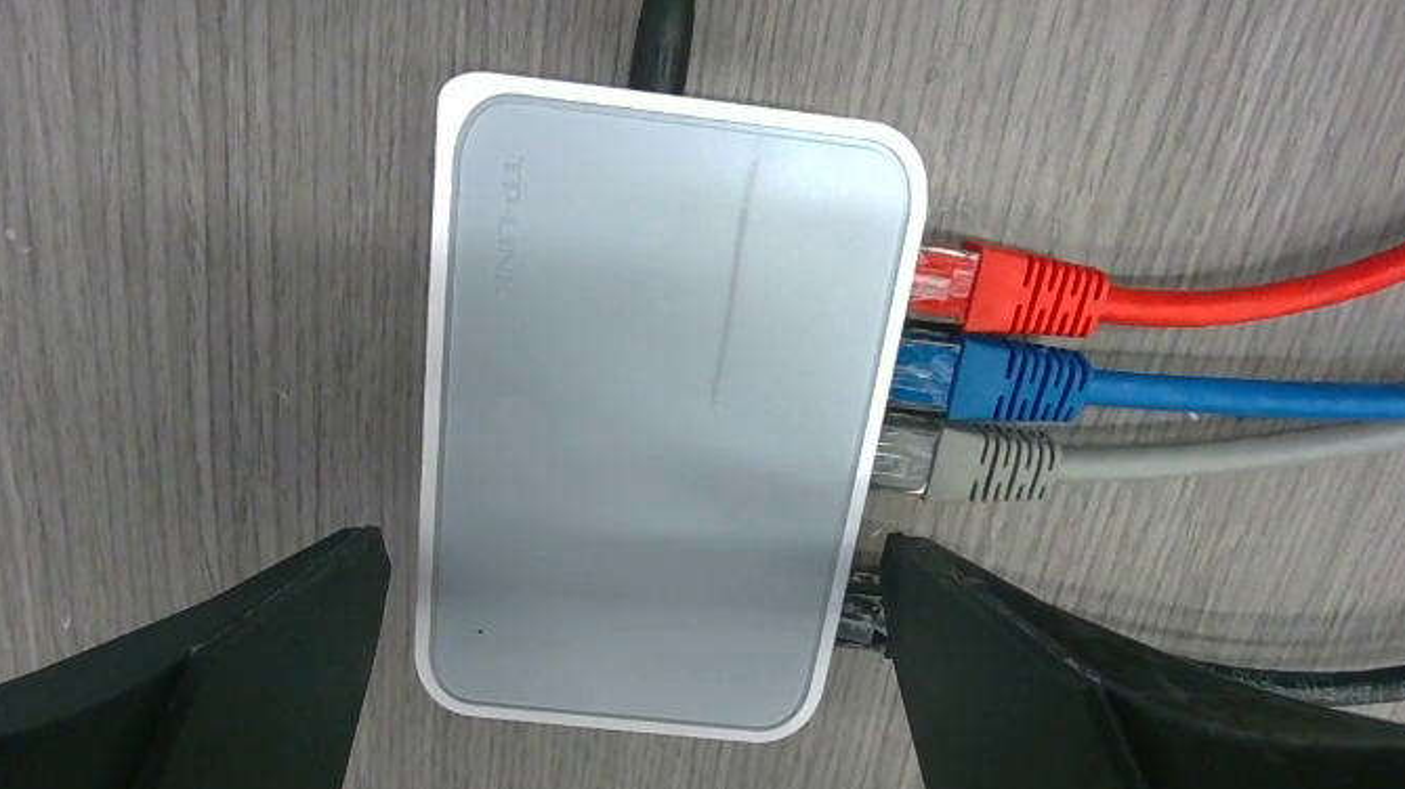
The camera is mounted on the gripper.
<question>Can I get the width of the white switch at [660, 403] in inches? Return JSON.</question>
<answer>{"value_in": 2.7}</answer>
<question>How long is the white switch at [660, 403] at its longest point in inches? Return JSON.</question>
<answer>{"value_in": 4.0}</answer>
